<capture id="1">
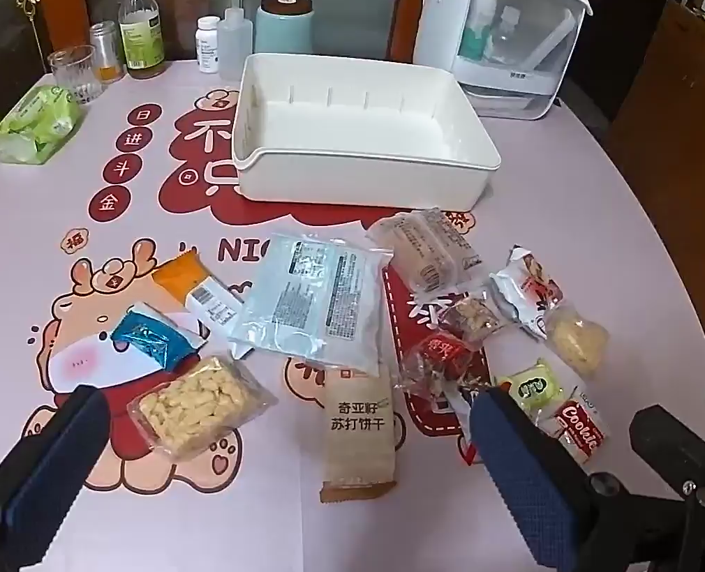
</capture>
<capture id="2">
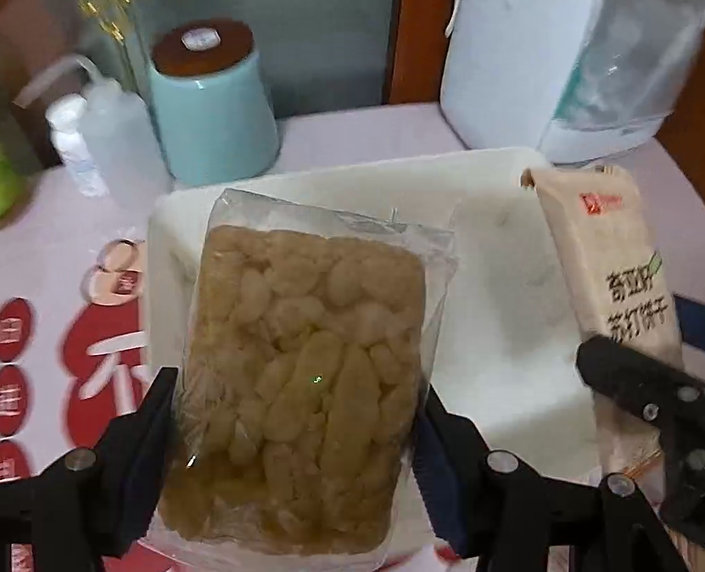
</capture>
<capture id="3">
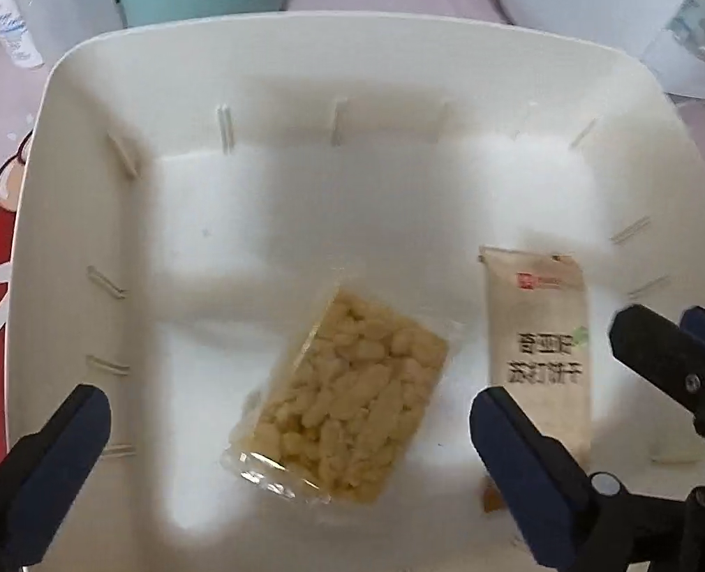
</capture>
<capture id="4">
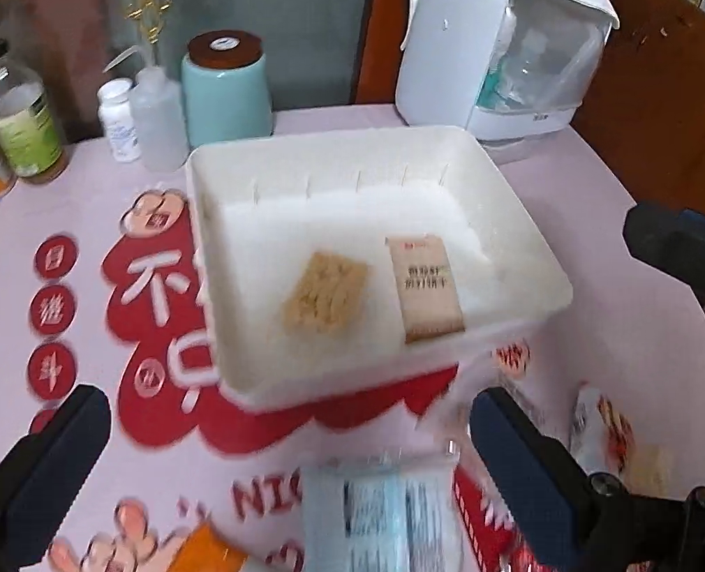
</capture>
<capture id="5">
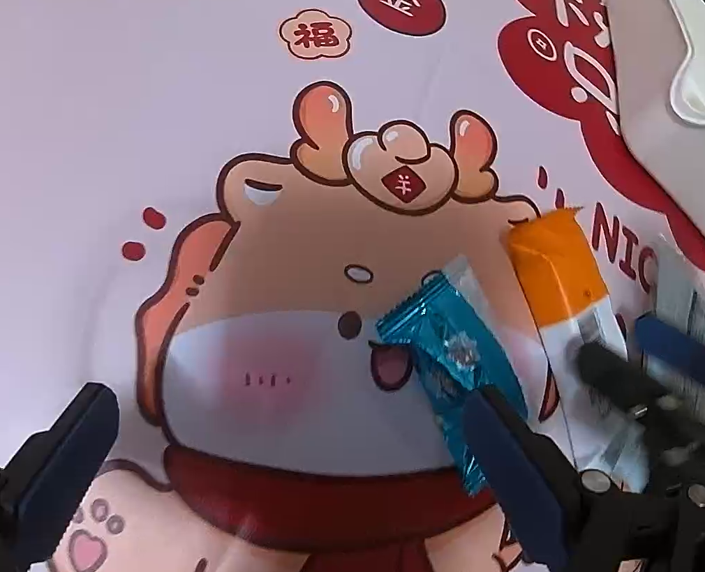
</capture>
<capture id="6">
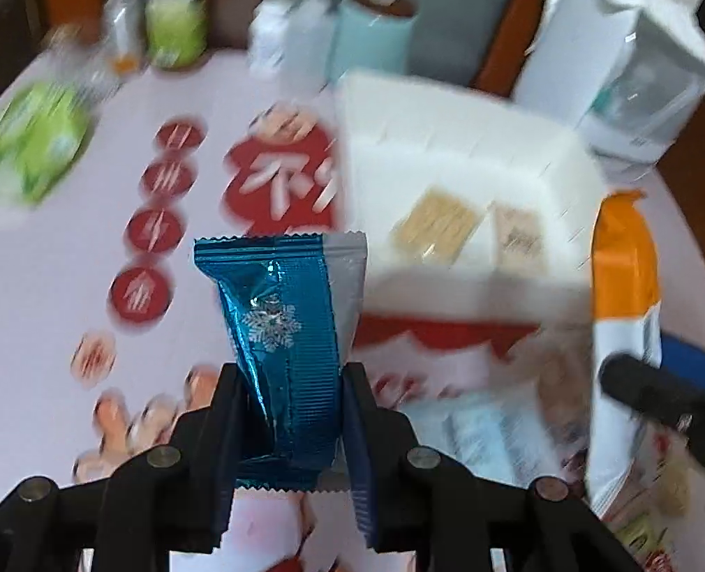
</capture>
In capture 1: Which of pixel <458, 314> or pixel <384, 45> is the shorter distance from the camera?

Pixel <458, 314>.

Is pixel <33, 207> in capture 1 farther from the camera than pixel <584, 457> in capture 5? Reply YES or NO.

YES.

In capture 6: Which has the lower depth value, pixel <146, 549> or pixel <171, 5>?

Pixel <146, 549>.

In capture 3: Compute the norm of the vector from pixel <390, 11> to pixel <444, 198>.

About 17.3 centimeters.

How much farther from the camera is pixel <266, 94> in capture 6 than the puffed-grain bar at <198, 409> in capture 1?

18.3 centimeters.

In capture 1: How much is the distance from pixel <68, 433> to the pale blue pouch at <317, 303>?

About 31.8 centimeters.

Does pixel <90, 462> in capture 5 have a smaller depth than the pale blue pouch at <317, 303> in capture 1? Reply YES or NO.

YES.

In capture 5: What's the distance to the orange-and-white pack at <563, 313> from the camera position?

About 17.0 centimeters.

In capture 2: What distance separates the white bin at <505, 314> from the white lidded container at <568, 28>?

About 23.1 centimeters.

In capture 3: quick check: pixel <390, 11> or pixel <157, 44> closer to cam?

Pixel <157, 44>.

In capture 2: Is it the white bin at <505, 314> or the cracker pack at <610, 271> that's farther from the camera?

The white bin.

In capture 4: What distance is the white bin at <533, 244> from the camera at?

About 40.0 centimeters.

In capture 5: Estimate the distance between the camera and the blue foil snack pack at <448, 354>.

About 14.5 centimeters.

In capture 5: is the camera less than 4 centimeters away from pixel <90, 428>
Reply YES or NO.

NO.

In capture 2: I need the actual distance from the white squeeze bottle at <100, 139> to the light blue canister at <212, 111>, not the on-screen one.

About 9.5 centimeters.

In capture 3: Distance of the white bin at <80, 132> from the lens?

About 14.3 centimeters.

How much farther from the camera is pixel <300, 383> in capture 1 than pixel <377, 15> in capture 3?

22.2 centimeters.

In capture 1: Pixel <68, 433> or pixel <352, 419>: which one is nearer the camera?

Pixel <68, 433>.

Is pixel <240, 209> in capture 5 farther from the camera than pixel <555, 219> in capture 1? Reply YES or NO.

NO.

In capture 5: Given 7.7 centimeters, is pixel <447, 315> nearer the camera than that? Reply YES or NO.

NO.

